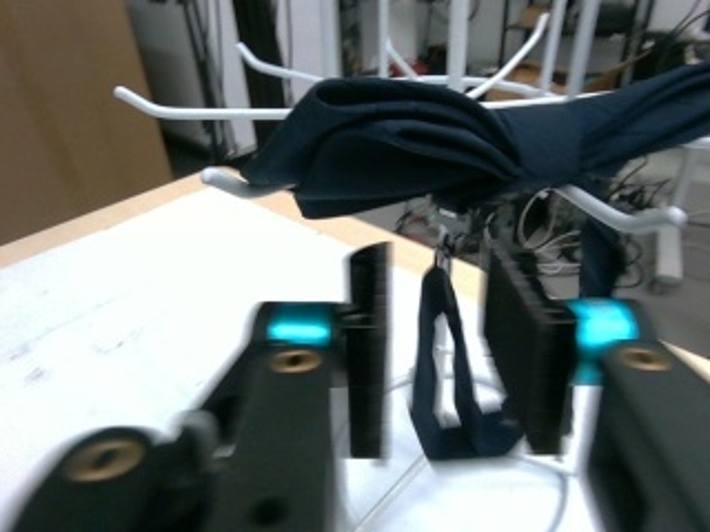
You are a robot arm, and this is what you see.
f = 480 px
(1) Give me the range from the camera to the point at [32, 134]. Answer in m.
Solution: about 1.645 metres
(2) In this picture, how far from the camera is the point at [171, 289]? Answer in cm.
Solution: about 44.0 centimetres
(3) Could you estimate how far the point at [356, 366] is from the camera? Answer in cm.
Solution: about 8.1 centimetres
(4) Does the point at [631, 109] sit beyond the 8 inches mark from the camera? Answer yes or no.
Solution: no
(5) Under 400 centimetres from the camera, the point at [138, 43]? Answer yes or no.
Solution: yes
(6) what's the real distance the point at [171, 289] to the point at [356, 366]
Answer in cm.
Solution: about 39.4 centimetres
